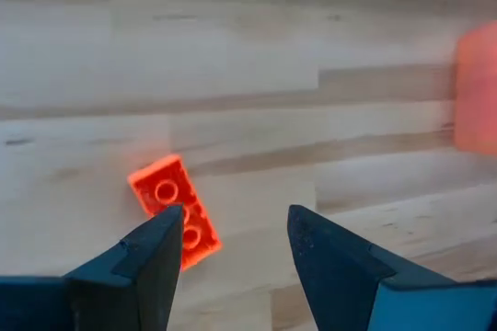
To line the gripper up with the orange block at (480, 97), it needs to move 22.8 centimeters right.
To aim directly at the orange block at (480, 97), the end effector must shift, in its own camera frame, up.
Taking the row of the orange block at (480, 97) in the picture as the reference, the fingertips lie below it.
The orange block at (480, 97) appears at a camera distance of 26.3 centimeters.
